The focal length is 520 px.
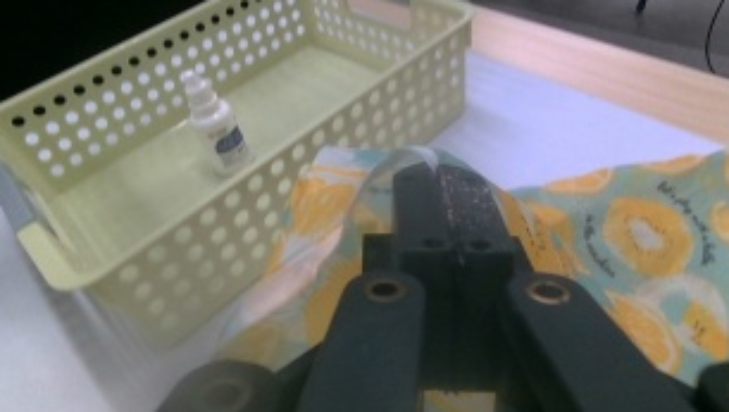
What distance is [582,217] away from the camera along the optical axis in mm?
288

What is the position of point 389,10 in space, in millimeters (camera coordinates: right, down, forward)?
(21, -158, 410)

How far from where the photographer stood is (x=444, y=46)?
13.00 inches

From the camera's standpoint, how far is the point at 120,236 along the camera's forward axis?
14.66 inches

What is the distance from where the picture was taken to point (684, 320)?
241mm

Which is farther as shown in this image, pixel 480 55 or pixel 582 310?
pixel 480 55

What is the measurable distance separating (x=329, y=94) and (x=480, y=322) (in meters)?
0.39

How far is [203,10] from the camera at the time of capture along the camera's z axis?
421 mm

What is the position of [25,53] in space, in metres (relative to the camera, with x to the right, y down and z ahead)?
(-0.574, -0.259, 0.883)

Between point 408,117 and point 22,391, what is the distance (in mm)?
278

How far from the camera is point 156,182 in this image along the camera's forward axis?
1.334ft

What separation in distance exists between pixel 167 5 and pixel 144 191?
0.76 metres

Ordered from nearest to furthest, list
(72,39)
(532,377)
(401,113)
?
(532,377) < (401,113) < (72,39)

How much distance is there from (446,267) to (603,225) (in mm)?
238

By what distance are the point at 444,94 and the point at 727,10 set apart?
1.62 metres

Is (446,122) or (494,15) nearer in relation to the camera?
(446,122)

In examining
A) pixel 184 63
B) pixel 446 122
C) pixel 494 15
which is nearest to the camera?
pixel 446 122

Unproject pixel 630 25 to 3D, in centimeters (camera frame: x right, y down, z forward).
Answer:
(85.5, -58.2, 159.1)

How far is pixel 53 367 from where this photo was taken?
31.1 cm

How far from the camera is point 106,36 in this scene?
0.96 meters

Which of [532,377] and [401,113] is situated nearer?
[532,377]

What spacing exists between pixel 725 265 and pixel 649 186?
0.06m

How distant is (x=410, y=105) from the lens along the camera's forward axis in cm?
33.9
